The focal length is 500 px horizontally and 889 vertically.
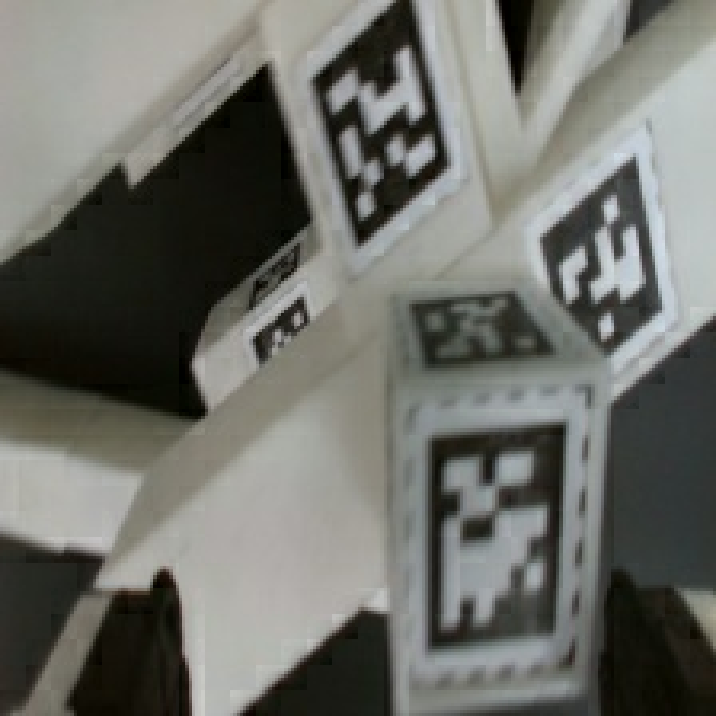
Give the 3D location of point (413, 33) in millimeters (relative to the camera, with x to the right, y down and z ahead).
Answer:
(9, -32, 91)

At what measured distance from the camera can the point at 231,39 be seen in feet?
0.299

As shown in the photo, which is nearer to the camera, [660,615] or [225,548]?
[660,615]

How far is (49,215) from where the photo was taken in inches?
3.92

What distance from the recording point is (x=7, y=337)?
0.200 meters

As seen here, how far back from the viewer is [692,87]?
0.314 feet

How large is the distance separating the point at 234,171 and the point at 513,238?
12.3cm

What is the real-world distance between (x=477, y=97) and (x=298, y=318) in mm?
94

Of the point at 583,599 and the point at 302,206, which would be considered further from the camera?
the point at 302,206

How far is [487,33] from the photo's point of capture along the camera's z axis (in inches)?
3.86

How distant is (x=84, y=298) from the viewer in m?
0.198

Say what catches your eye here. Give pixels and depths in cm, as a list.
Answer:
- tagged block (497, 481): 7.4 cm

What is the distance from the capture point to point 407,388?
0.234 ft

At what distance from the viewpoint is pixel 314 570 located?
109mm

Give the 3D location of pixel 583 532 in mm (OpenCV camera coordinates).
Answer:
(33, 15, 76)

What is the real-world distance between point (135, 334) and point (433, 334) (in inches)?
6.12

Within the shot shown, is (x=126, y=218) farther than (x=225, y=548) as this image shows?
Yes

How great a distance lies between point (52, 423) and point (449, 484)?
17.0 cm
